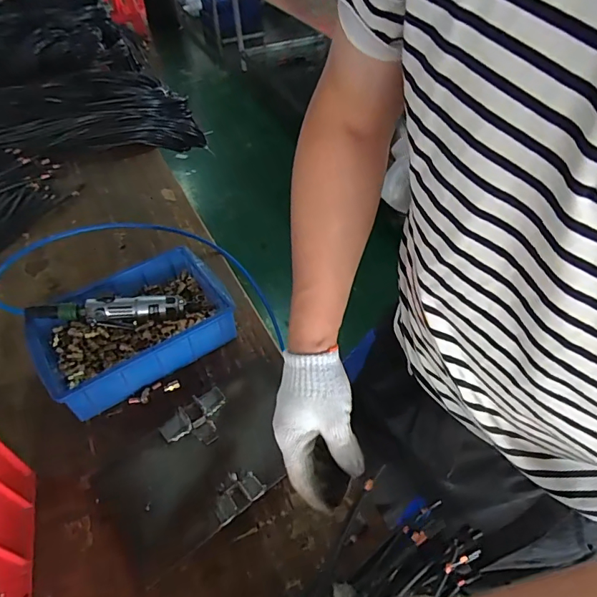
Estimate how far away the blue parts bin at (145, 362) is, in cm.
72.6
